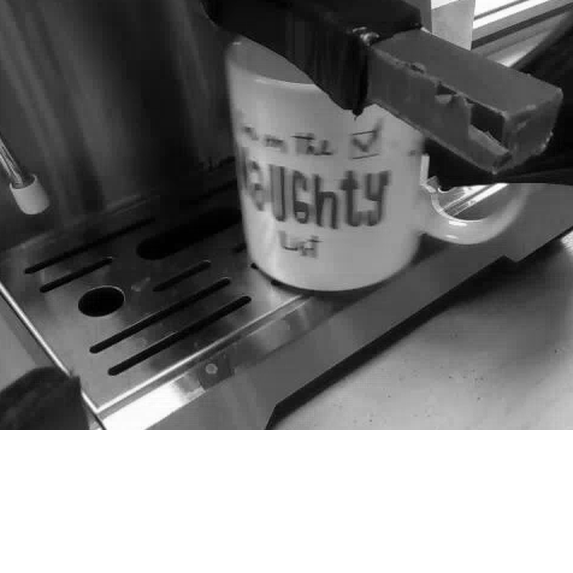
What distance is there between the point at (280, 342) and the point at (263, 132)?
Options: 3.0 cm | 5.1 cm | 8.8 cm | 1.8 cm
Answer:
8.8 cm
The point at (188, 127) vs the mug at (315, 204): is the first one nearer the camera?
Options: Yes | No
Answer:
No
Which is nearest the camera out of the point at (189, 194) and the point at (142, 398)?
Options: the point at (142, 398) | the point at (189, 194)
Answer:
the point at (142, 398)
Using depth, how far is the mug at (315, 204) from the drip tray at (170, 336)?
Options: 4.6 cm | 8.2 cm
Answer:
8.2 cm
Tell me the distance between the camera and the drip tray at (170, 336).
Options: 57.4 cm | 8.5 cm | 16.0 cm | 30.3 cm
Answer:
30.3 cm
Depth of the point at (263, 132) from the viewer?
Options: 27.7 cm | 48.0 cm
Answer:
27.7 cm
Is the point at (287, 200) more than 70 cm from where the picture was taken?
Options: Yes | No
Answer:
No
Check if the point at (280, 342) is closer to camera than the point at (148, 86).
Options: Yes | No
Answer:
Yes
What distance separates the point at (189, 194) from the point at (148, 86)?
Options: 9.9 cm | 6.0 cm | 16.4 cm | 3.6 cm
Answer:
6.0 cm
